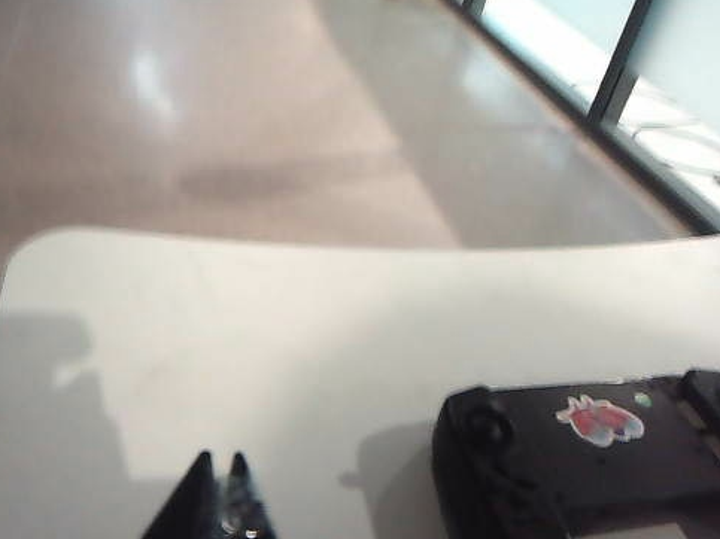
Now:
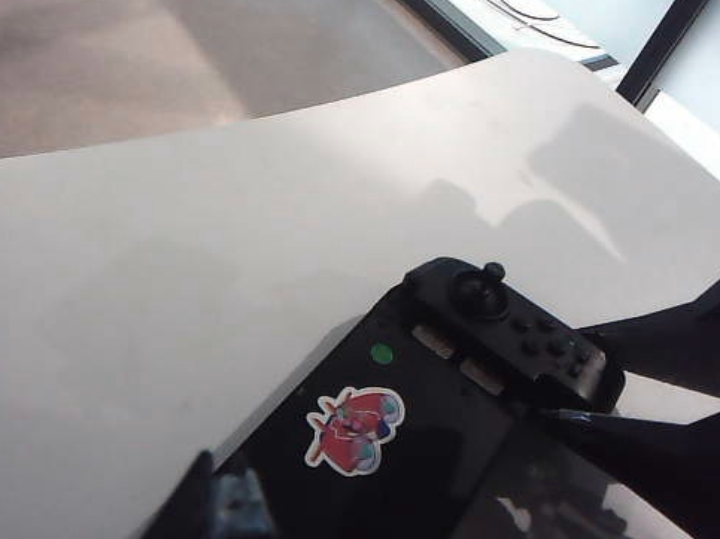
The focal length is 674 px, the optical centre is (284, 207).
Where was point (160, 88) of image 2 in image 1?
[397, 238]
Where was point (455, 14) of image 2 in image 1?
[703, 203]
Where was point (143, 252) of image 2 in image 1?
[433, 325]
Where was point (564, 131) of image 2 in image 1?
out of view
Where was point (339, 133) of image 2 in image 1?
[589, 271]
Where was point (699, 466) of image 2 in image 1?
out of view
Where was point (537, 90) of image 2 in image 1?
out of view
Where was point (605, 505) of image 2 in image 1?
out of view
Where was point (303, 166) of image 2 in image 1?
[557, 290]
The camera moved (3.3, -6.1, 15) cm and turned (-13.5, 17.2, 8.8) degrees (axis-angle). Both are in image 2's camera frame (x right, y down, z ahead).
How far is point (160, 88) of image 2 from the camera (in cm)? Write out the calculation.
In image 1: (397, 238)
Lens distortion: small
Corrected for the turn = (397, 238) rotated by (13.5, -17.2, -8.8) degrees = (184, 75)
Shift in x = 184 - 160 = 24 px
Pixels from centre = 184 - 284 = -100 px
Depth = (focal length * move right - pixels from centre * move ahead) / shift = (674 * 3.3 - (-100) * 15) / 24 = (2224.2 - (-1500)) / 24 = 3724.2 / 24 = 155.2 cm
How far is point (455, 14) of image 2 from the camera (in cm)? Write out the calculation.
In image 1: (703, 203)
Lens distortion: small
Corrected for the turn = (703, 203) rotated by (13.5, -17.2, -8.8) degrees = (454, 6)
Shift in y = 6 - 14 = -8 px, too small to triangulate
Estimated depth: about 190.2 cm
